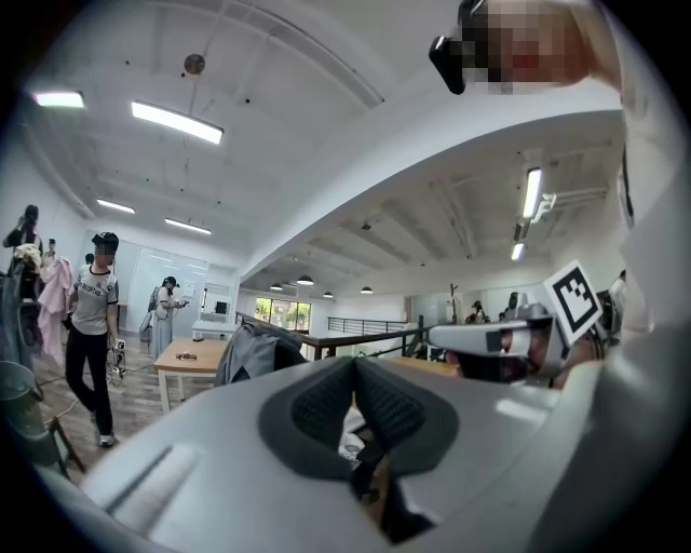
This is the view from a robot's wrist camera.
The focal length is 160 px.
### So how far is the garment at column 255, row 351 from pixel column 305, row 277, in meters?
4.92 meters

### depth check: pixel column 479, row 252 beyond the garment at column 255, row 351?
yep

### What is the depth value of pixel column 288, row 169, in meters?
2.54 meters

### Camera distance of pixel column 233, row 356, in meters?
0.39 meters

